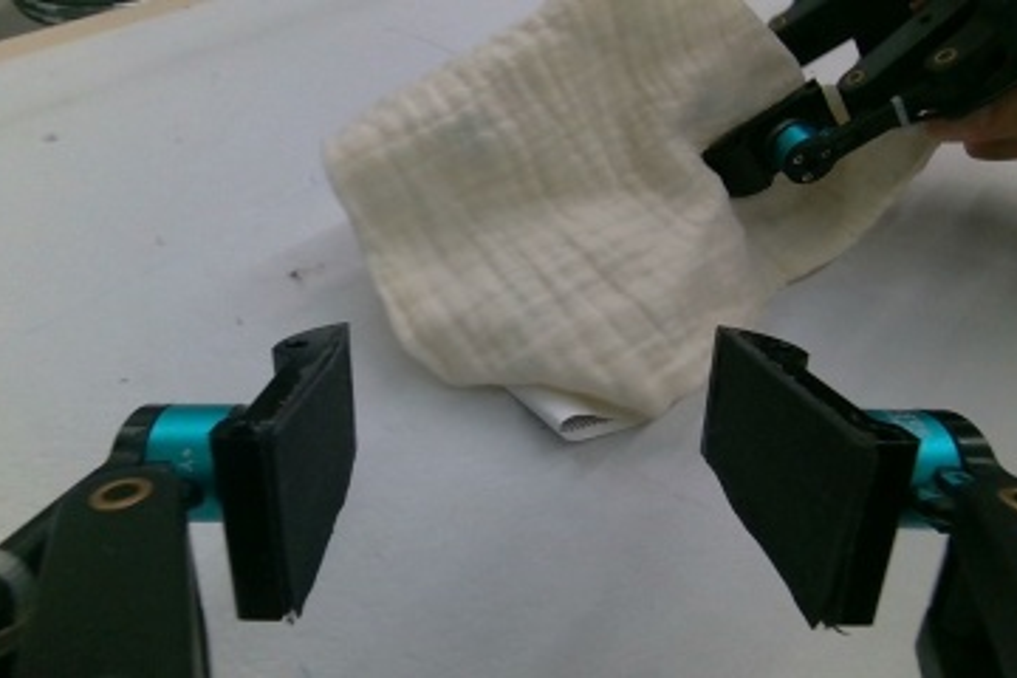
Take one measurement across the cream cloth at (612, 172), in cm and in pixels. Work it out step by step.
Actual span ≈ 15.5 cm
Endpoints: (413, 355), (768, 31)
Apparent span = sqrt((768 - 413)^2 + (355 - 31)^2) = 481 px
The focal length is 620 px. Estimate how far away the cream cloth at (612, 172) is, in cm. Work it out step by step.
Distance from the camera = focal length * actual span / apparent span = 620 * 15.5 / 481 = 20.0 cm
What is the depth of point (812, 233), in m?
0.226
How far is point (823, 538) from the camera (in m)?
0.073
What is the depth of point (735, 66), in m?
0.199
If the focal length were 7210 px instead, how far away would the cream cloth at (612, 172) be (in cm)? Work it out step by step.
Distance from the camera = focal length * actual span / apparent span = 7210 * 15.5 / 481 = 232.3 cm
